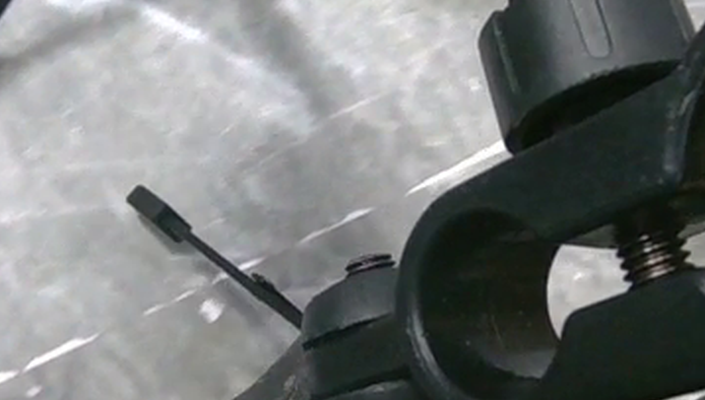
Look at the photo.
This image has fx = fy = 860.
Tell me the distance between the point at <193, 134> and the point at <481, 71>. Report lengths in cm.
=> Around 10.2 cm.
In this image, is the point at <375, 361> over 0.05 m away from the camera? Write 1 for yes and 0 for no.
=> 1
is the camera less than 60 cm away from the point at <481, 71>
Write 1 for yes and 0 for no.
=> 1
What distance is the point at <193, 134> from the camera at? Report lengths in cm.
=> Around 30.2 cm.
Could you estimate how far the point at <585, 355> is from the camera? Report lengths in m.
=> Around 0.079 m.
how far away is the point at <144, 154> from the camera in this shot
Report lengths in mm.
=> Around 301 mm.
